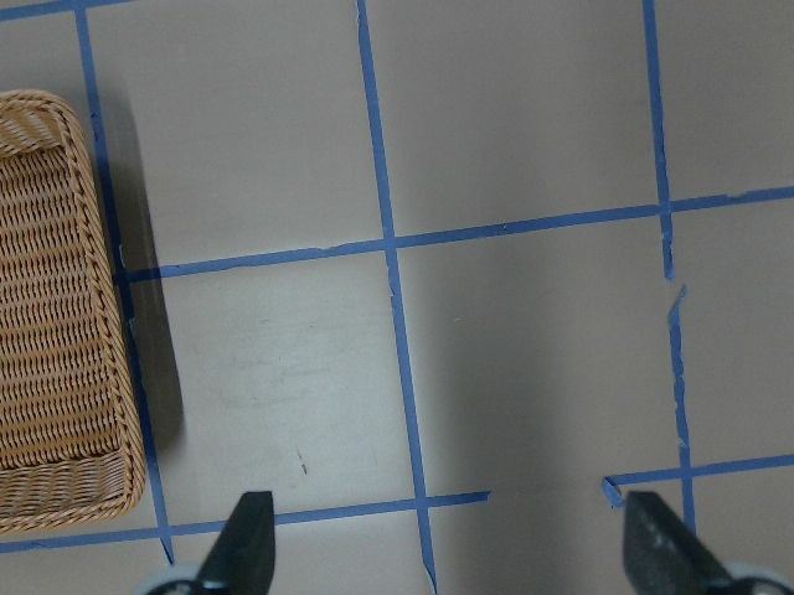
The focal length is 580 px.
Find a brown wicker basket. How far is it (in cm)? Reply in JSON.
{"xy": [72, 467], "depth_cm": 50.7}
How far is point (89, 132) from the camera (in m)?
0.499
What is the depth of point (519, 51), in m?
0.487
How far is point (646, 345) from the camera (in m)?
0.508
